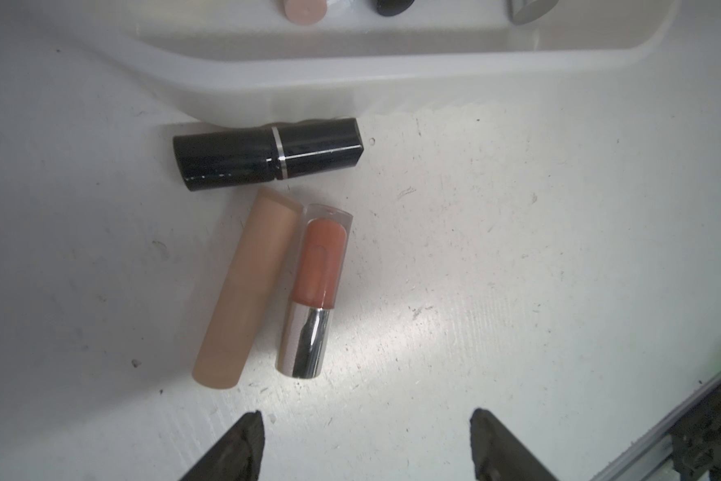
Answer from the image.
Question: Distance and direction, both horizontal and vertical, from the gripper's aim to the storage box @ x=361, y=72?
Answer: Right: 0.1 in, up: 3.9 in.

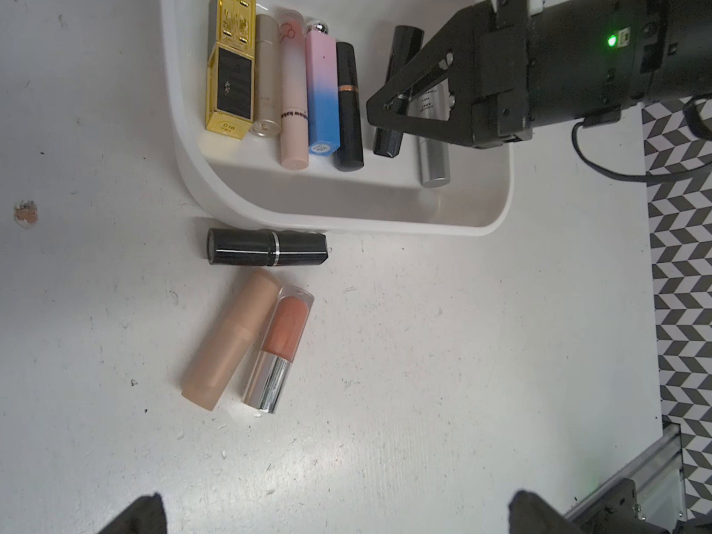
Question: Distance and direction, both horizontal and vertical, from the gripper's aim to the black lipstick @ x=404, y=47?
Answer: Right: 2.3 in, up: 4.8 in.

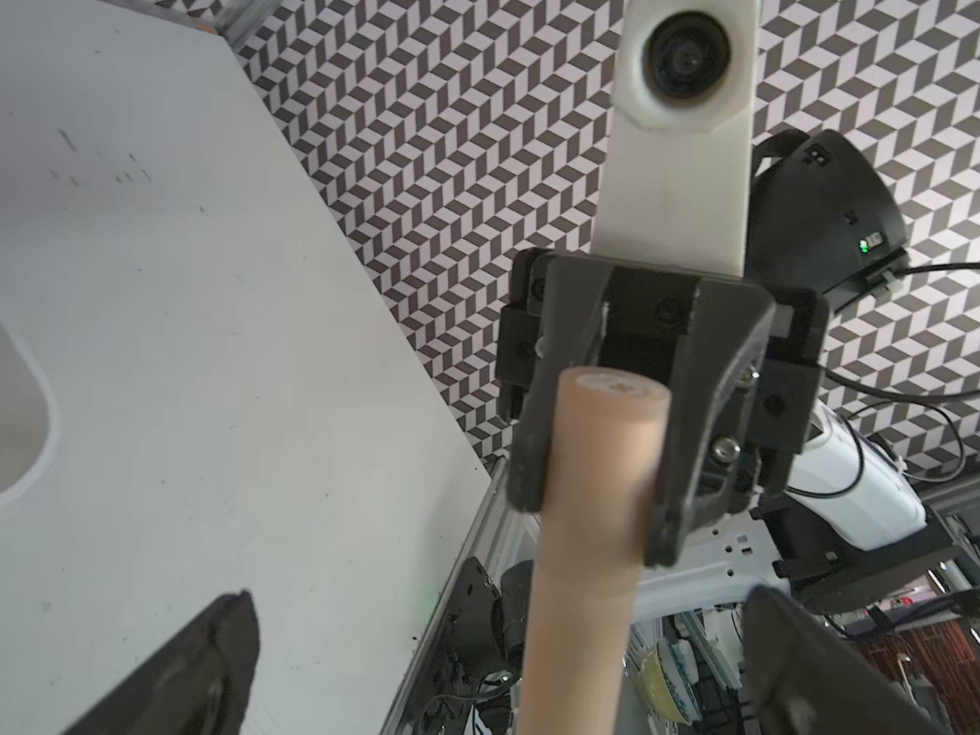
Question: Distance and direction, both horizontal and vertical, from the gripper's aim to the peach lipstick @ x=593, y=534?
Answer: Right: 0.9 in, up: 0.1 in.

